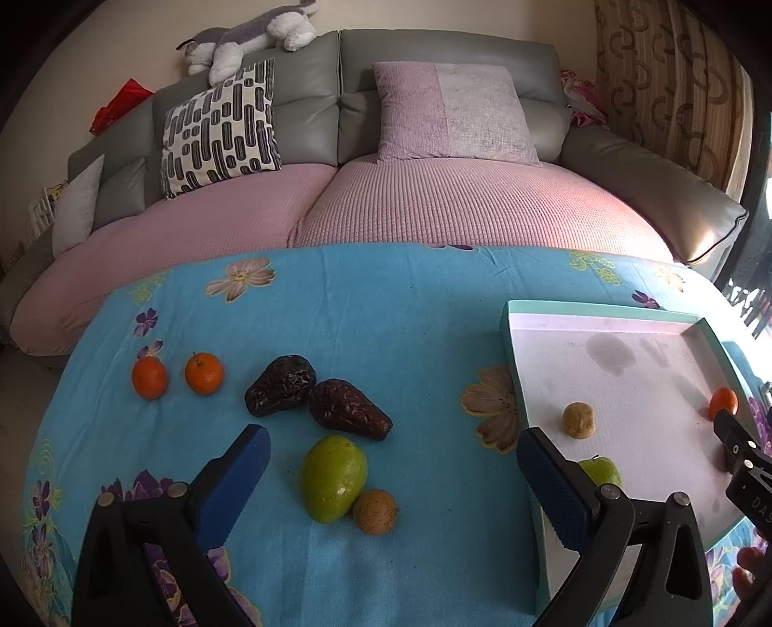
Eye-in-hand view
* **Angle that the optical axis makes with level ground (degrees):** 44
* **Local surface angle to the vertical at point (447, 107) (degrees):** 43
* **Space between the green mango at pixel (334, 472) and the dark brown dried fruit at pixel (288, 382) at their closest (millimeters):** 42
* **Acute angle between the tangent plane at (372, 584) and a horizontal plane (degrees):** 0
